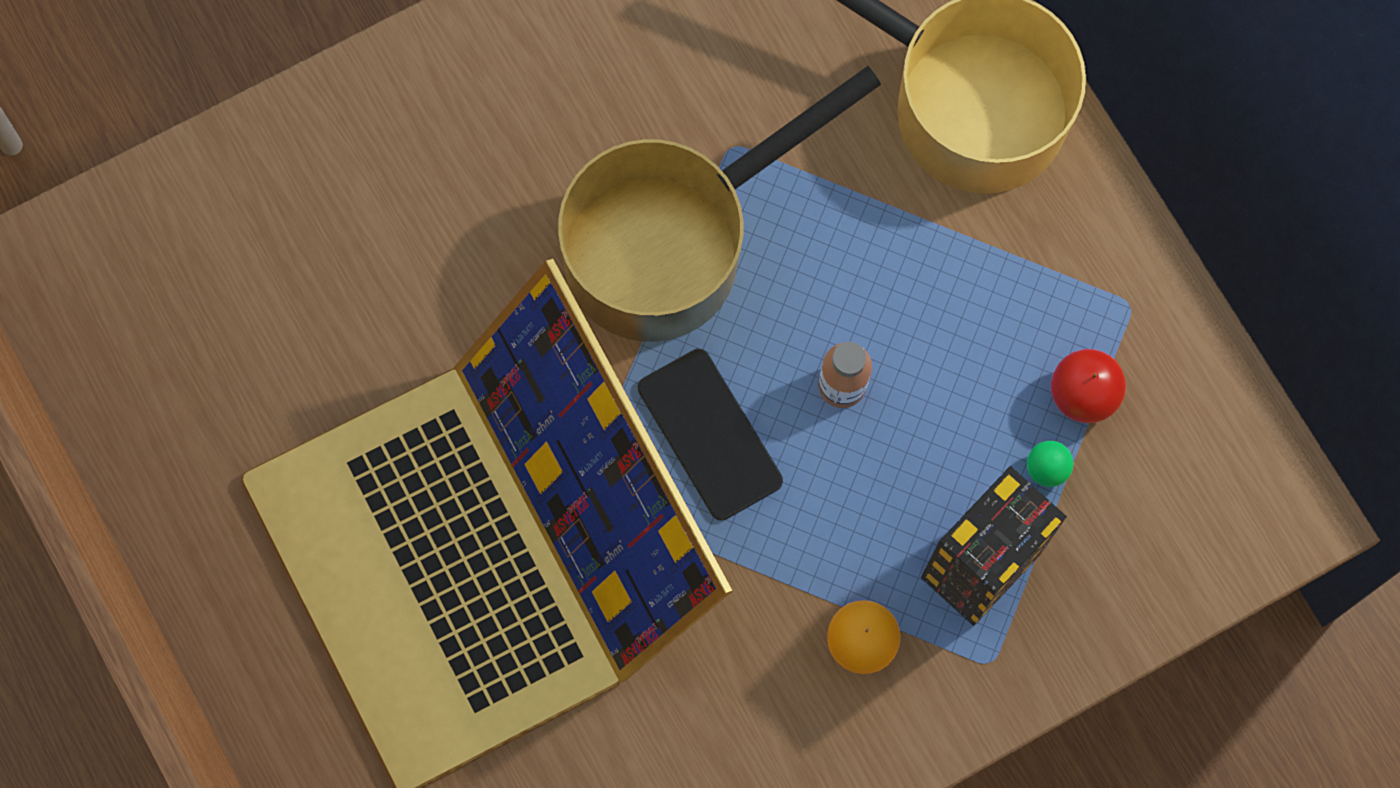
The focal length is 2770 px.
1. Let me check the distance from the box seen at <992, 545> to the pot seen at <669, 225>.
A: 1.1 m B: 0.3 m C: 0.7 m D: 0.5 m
D
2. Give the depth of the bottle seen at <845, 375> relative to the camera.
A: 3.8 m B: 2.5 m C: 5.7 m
B
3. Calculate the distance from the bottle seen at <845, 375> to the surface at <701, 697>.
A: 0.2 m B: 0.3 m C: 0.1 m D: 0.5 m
B
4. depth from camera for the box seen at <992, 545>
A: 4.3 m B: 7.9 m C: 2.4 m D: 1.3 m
C
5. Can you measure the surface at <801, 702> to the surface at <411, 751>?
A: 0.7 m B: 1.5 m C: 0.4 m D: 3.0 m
C
